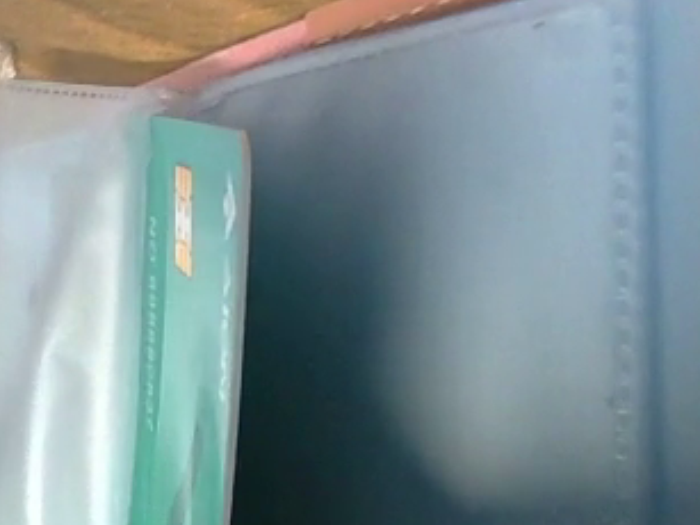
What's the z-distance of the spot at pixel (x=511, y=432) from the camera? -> 8.2cm
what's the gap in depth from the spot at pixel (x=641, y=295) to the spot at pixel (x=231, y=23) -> 3.8cm
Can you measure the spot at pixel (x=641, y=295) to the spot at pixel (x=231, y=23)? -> 6.3cm
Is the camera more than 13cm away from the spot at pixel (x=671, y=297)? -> No
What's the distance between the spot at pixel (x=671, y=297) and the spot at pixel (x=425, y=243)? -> 2.4cm
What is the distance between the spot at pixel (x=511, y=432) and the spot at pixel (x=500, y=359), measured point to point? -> 0.7cm
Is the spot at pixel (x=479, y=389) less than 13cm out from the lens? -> Yes
